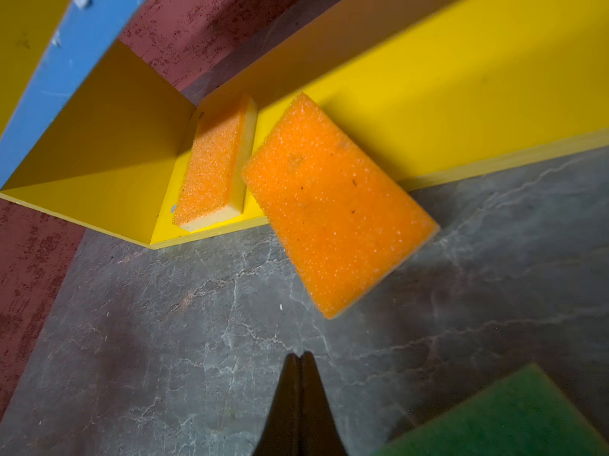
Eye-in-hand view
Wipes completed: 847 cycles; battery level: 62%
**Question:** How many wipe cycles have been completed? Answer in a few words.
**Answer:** 847 cycles

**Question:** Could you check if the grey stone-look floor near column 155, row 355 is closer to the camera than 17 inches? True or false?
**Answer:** true

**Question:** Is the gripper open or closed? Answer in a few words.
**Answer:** It looks closed.

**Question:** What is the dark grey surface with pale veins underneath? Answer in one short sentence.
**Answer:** The dark grey veined surface is under the yellow box-like structure.

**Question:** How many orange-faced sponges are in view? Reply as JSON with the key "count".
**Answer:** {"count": 2}

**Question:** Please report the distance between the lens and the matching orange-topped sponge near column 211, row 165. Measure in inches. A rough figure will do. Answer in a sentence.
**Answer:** From where the picture was taken, the matching orange-topped sponge near column 211, row 165 is about 9 inches away.

